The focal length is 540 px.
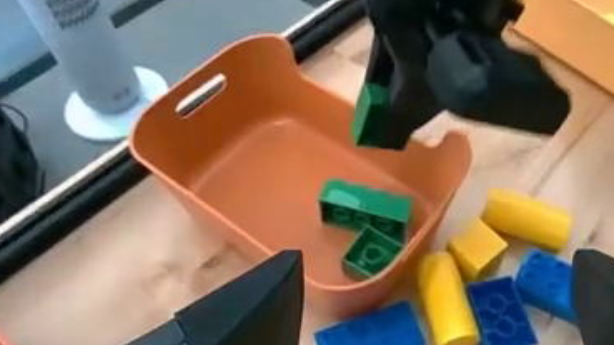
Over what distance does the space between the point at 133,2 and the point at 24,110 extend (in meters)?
0.631

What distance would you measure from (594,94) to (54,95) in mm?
1659

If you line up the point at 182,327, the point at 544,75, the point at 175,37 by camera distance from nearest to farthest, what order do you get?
the point at 182,327
the point at 544,75
the point at 175,37

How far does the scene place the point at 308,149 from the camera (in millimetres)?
453

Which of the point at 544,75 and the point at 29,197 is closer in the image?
the point at 544,75

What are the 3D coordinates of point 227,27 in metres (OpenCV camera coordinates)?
(-0.276, -0.515, 1.993)

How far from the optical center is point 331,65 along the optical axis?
0.515 m

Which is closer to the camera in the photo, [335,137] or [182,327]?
[182,327]

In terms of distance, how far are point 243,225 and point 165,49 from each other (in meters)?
1.652

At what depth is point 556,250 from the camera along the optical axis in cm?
36.1

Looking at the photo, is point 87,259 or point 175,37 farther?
point 175,37

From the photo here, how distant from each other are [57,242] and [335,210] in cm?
20.7

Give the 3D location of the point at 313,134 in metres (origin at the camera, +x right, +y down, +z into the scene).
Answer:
(0.007, -0.032, 0.458)

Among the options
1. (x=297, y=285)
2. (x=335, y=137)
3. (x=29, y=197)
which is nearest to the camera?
(x=297, y=285)

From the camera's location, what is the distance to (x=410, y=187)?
1.349 ft

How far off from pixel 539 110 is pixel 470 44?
3.8 centimetres

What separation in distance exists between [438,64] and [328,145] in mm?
240

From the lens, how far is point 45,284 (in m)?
0.405

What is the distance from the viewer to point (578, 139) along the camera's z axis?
0.434 metres

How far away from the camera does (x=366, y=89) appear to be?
29.7 cm

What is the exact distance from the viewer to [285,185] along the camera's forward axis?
0.433m

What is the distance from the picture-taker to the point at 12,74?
1839mm

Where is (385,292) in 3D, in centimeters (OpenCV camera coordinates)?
(4.9, 7.5, 33.1)
